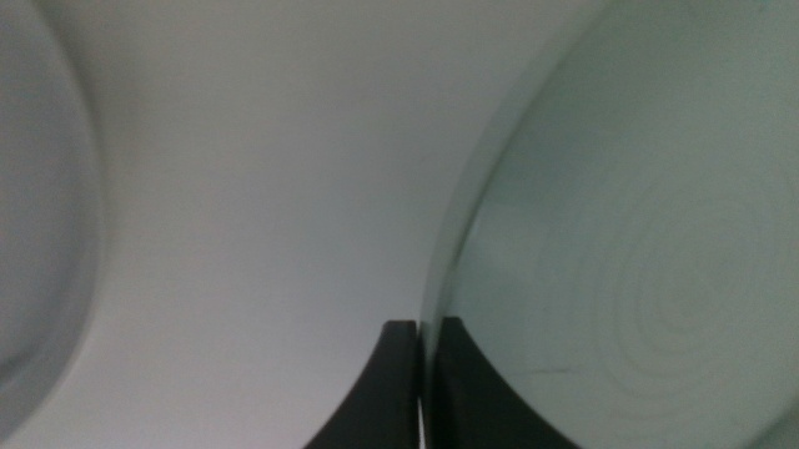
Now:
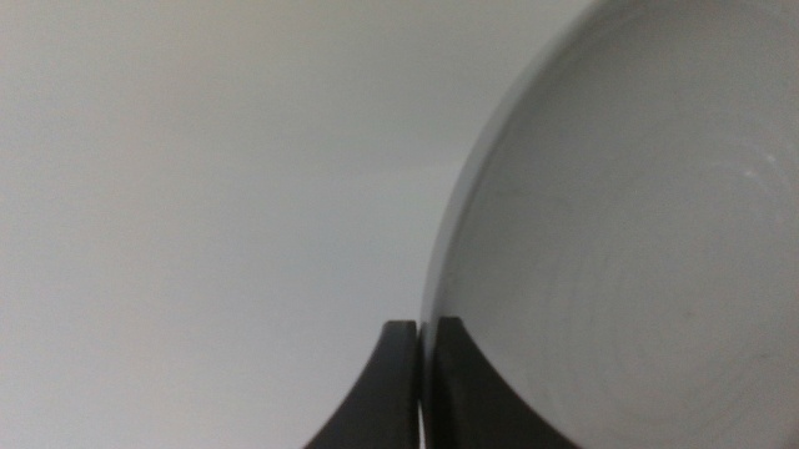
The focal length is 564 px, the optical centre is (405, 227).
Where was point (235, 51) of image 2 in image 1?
out of view
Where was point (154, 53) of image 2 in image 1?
out of view
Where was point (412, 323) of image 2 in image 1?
on the gripper
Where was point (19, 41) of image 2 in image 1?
out of view
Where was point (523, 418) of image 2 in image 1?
on the gripper
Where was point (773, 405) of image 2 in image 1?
out of view
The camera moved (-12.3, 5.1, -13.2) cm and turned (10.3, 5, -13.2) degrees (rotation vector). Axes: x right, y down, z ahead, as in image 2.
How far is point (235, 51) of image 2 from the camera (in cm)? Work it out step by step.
Match in image 1: out of view, so can't triangulate
Depth by eye: about 27.7 cm
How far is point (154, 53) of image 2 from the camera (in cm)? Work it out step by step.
Match in image 1: out of view, so can't triangulate
Depth by eye: about 27.3 cm
